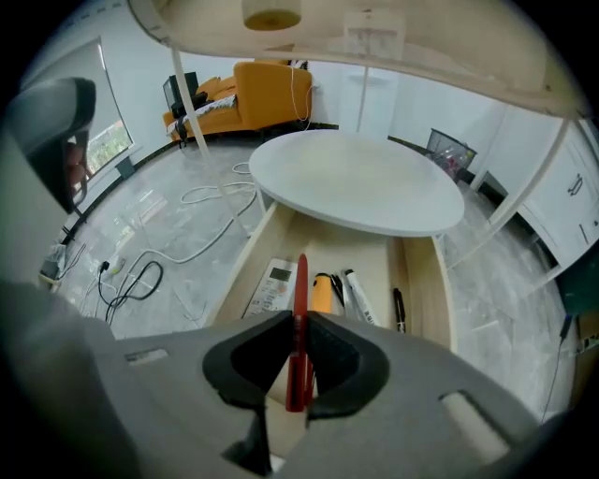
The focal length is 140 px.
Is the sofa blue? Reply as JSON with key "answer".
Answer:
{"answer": "no"}
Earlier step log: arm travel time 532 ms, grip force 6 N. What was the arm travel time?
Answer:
The arm travel time was 532 ms.
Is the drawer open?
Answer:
Yes, it's open.
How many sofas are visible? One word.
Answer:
One
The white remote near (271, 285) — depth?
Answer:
0.183 m
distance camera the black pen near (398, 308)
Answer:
0.163 m
